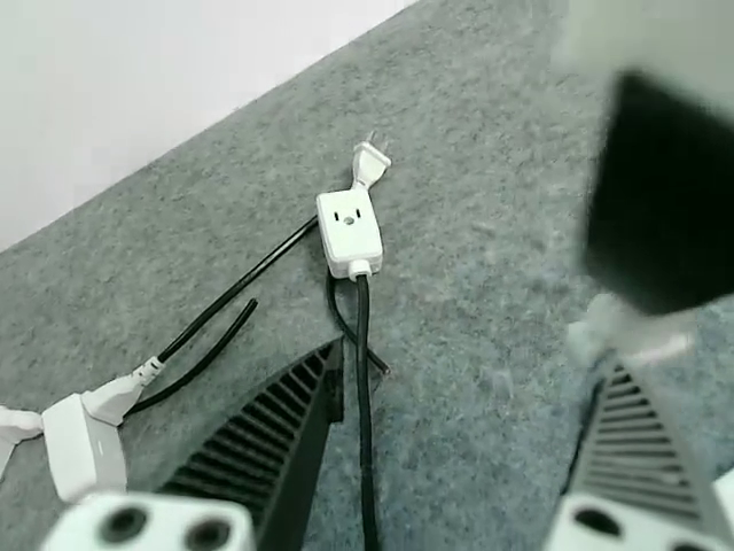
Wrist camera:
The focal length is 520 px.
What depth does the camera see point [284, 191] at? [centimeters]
33.2 cm
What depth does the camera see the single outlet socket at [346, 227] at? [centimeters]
25.7 cm
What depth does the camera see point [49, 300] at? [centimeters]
34.6 cm
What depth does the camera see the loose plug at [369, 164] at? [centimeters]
29.1 cm
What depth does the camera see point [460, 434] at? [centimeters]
20.3 cm
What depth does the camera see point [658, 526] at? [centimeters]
7.1 cm
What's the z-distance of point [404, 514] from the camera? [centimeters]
19.3 cm
